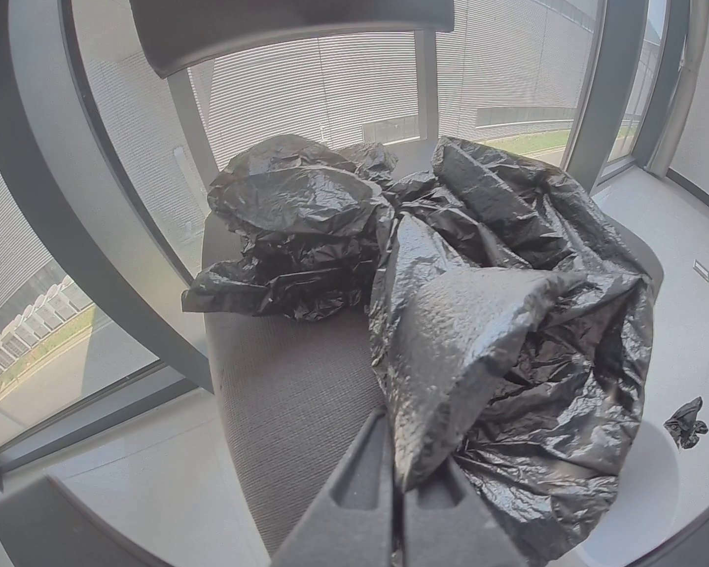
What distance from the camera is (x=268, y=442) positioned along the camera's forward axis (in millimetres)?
108

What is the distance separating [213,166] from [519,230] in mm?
342

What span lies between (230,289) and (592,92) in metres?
1.316

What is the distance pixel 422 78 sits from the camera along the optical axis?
32.4 centimetres

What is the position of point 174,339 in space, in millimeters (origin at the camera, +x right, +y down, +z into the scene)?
(-286, 88, 359)

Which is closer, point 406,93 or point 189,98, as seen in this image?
point 189,98

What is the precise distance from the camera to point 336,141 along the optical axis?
1.183 feet

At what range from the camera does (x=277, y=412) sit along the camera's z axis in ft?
0.385

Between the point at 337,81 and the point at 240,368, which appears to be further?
the point at 337,81

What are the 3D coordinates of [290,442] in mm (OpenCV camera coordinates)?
(-31, 73, 107)

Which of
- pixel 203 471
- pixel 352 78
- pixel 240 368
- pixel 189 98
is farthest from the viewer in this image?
pixel 203 471

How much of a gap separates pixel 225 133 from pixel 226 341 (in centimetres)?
27.0

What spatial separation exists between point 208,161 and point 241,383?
285 mm

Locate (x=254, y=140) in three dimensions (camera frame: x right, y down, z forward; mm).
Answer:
(-139, -188, 304)

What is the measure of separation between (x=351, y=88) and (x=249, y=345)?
0.367m

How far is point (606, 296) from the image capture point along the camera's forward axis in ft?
0.304

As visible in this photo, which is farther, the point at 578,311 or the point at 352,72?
the point at 352,72

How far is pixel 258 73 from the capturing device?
9.78 inches

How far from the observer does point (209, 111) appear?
251 millimetres

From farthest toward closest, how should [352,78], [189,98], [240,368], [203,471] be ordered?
[203,471]
[352,78]
[189,98]
[240,368]

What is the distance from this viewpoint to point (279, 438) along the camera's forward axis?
0.109 m

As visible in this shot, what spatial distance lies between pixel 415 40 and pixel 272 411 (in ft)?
1.579

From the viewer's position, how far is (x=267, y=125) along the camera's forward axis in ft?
0.990
